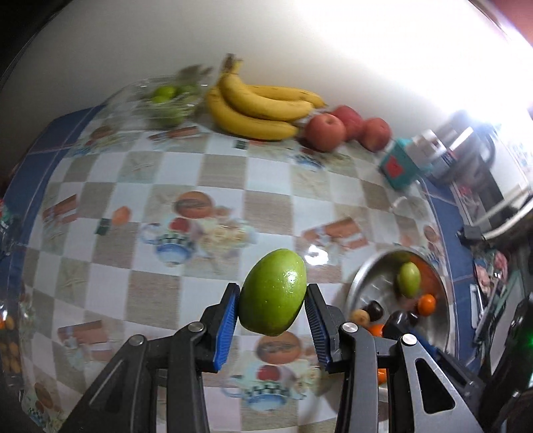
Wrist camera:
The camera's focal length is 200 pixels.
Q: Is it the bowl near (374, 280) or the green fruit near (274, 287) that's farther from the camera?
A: The bowl.
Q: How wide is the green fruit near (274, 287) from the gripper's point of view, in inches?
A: Approximately 1.3 inches.
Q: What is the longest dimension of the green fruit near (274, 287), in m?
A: Approximately 0.049 meters.
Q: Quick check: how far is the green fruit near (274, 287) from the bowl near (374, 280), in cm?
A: Approximately 22.3 centimeters.
